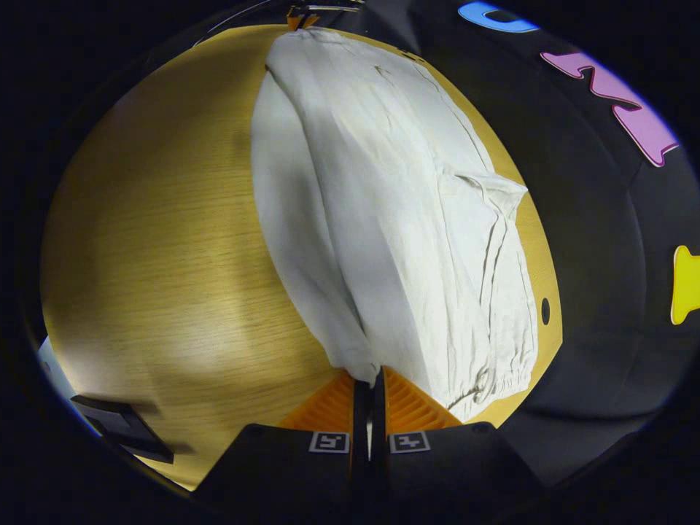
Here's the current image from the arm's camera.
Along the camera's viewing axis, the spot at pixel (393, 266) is 5.9 inches out.
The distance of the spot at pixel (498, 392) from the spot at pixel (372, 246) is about 9.6 inches.
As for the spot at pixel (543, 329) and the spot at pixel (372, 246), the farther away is the spot at pixel (543, 329).
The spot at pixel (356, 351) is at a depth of 5.2 inches.
